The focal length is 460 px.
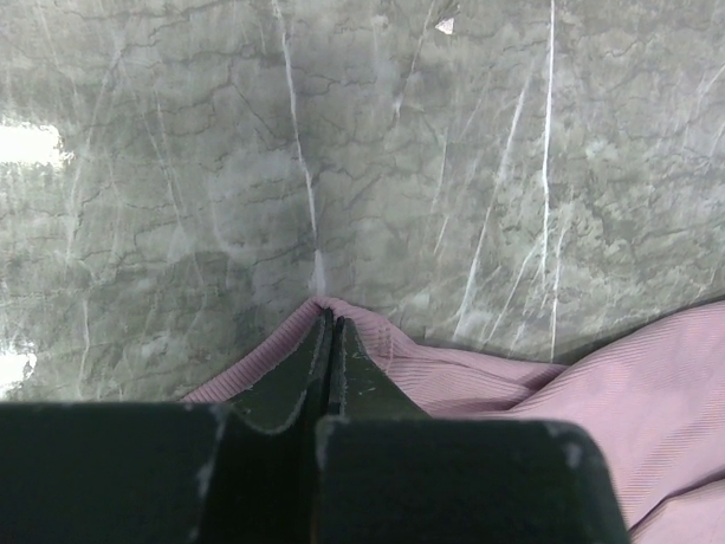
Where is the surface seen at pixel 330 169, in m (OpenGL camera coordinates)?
(-0.010, 0.031, -0.141)

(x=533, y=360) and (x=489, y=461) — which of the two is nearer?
(x=489, y=461)

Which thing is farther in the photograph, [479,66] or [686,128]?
[686,128]

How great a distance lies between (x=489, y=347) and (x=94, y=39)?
6.56 inches

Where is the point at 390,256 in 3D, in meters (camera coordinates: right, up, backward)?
(0.010, 0.005, -0.159)

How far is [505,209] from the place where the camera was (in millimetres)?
176

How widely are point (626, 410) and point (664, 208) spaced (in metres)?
0.102

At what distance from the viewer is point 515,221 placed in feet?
0.589

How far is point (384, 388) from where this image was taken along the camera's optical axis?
0.290 ft

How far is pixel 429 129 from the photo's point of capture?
15.3 centimetres

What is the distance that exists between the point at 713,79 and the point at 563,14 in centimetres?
9.9

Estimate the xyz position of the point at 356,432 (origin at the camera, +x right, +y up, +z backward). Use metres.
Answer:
(0.000, -0.011, -0.033)

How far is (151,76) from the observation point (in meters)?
0.114

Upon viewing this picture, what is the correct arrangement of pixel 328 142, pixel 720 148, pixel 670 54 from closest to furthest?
pixel 328 142 → pixel 670 54 → pixel 720 148

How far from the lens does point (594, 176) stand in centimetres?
19.3

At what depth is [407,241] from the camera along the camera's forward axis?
16.0cm

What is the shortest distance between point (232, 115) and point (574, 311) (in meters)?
0.167

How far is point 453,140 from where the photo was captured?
158 millimetres

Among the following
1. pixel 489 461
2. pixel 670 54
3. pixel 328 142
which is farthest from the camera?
pixel 670 54

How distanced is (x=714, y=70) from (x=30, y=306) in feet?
0.916

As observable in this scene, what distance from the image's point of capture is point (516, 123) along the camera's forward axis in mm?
168

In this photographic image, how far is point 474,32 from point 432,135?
0.036m

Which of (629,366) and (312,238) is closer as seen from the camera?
(312,238)
